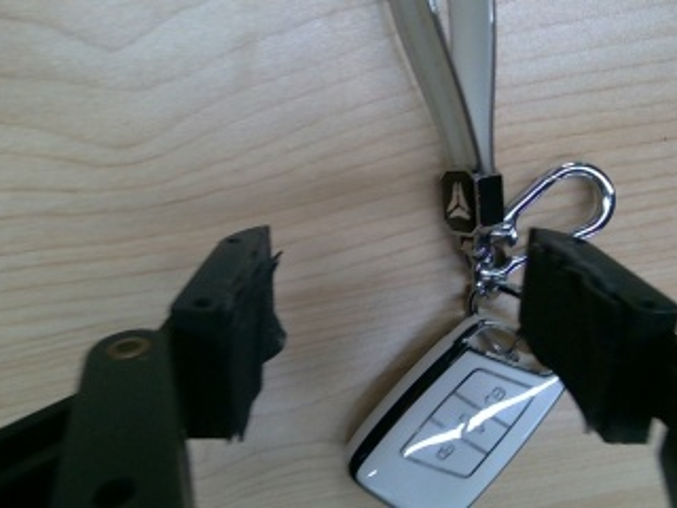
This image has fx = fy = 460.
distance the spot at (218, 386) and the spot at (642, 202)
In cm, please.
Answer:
13.0 cm.
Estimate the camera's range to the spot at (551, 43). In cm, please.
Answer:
12.2 cm.
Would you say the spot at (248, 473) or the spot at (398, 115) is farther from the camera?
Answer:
The spot at (248, 473).
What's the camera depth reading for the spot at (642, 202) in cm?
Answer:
13.3 cm.
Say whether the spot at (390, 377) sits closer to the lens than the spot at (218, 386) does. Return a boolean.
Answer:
False
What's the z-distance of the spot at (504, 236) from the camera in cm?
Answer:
12.7 cm.
